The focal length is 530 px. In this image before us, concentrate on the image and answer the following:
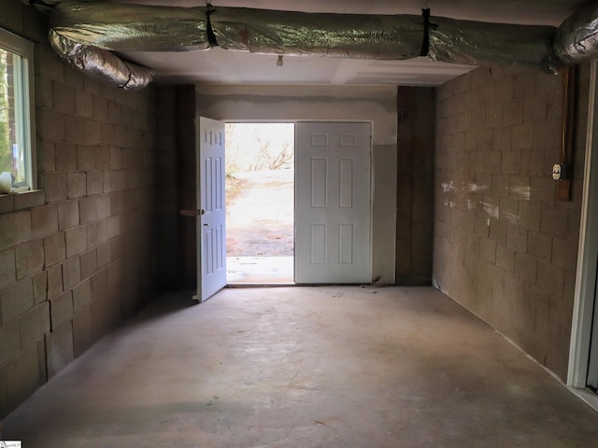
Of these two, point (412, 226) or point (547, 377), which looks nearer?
point (547, 377)

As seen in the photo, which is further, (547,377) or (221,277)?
(221,277)

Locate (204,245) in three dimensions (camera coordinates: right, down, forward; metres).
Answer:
(-1.01, 0.23, 5.64)

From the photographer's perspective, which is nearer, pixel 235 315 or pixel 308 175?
pixel 235 315

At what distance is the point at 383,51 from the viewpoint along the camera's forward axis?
323 cm

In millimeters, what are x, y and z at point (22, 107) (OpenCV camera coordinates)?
(-1743, -734, 3344)

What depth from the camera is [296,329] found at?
15.8 feet

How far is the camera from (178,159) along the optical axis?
6336 mm

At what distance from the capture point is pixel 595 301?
343cm

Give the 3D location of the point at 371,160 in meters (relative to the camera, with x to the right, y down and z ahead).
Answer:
(0.89, -0.78, 6.47)

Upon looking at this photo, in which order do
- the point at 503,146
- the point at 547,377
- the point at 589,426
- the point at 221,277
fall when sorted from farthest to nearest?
the point at 221,277
the point at 503,146
the point at 547,377
the point at 589,426

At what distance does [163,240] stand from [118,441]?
12.2ft

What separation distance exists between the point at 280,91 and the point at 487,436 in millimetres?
4543

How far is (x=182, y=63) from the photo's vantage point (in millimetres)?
4980

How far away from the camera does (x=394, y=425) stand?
3.04m

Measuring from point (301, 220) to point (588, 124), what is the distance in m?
3.68

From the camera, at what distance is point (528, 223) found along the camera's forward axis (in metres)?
4.17

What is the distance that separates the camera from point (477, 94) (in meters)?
5.17

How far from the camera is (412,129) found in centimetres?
646

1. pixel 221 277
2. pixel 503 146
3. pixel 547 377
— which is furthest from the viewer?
pixel 221 277

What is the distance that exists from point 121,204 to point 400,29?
317cm

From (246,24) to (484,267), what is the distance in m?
3.26

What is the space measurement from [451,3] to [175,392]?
3021mm
